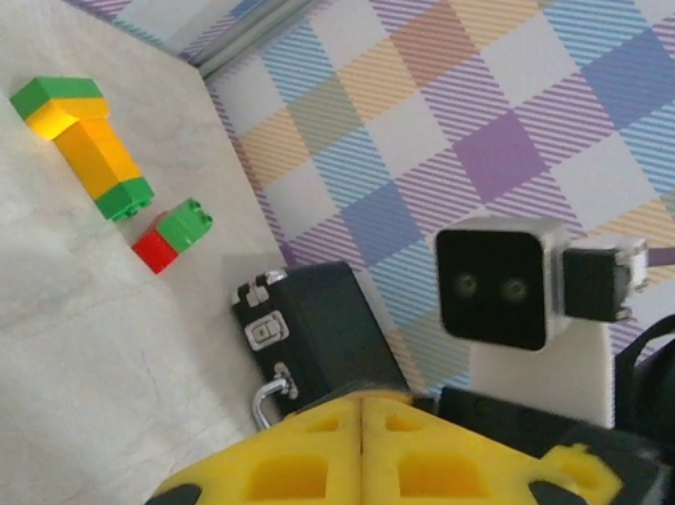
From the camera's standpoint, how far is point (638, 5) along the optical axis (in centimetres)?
58.6

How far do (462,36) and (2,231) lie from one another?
1.845ft

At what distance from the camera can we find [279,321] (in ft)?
1.631

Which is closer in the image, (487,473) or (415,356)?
(487,473)

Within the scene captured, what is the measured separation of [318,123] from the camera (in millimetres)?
739

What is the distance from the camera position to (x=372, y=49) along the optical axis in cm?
70.7

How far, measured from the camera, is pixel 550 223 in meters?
0.174

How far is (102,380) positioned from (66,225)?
121 millimetres

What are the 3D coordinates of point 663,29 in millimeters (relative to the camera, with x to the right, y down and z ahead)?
(378, -258, 576)

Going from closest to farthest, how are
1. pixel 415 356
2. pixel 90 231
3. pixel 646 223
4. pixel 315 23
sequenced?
pixel 90 231 < pixel 646 223 < pixel 415 356 < pixel 315 23

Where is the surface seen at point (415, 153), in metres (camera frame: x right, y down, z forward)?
(0.104, -0.131, 0.688)

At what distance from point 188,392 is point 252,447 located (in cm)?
37.3

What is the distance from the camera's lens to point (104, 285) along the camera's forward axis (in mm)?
399

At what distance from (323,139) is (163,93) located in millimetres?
222

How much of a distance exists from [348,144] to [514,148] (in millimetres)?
221

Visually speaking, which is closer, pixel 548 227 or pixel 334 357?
pixel 548 227

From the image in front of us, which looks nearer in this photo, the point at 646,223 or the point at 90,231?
the point at 90,231

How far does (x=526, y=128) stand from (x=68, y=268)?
52.4cm

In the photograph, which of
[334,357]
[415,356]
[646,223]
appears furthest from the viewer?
[415,356]

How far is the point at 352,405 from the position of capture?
3.40 inches

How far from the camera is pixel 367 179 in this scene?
0.713 meters

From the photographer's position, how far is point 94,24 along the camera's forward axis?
1.836ft

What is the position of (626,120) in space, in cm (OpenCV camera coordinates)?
(34.0, -15.5, 59.4)
